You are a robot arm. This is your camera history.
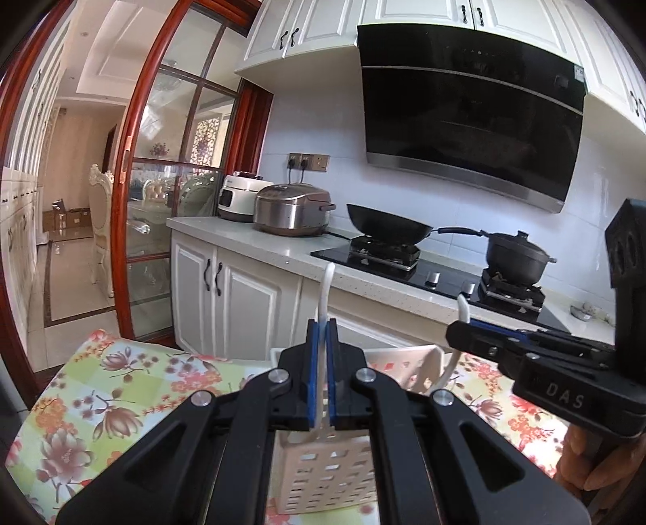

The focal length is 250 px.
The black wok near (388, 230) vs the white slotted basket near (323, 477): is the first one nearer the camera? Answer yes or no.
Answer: no
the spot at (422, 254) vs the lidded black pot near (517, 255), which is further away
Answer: the spot at (422, 254)
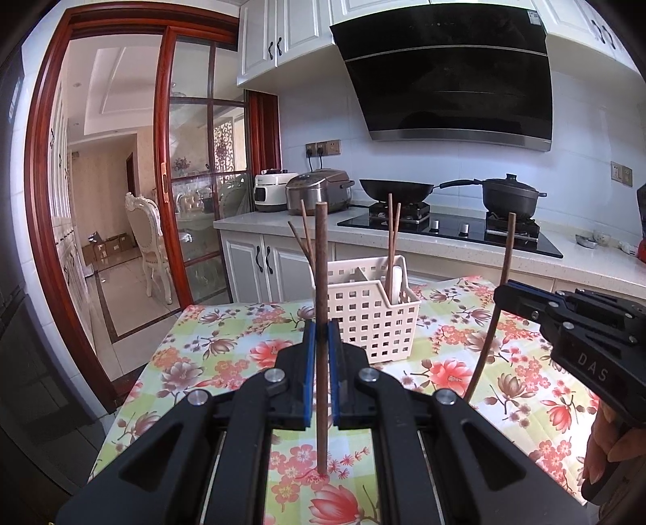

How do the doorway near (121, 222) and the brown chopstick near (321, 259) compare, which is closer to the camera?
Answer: the brown chopstick
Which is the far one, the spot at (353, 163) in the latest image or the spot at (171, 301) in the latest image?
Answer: the spot at (171, 301) in the latest image
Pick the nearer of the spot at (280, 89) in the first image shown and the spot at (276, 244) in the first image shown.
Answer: the spot at (276, 244) in the first image shown
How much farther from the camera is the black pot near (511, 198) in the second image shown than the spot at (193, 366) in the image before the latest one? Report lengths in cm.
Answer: 31.9 cm
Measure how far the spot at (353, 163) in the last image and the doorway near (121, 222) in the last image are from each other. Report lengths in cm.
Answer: 546.1 cm
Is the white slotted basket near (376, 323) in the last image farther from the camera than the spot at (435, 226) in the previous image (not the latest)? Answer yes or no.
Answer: no
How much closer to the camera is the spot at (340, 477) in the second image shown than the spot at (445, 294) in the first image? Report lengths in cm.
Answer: 36.3 cm
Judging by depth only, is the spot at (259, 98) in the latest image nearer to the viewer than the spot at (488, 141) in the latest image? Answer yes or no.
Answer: no
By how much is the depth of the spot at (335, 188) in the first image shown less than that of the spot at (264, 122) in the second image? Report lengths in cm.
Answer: 30.2 cm
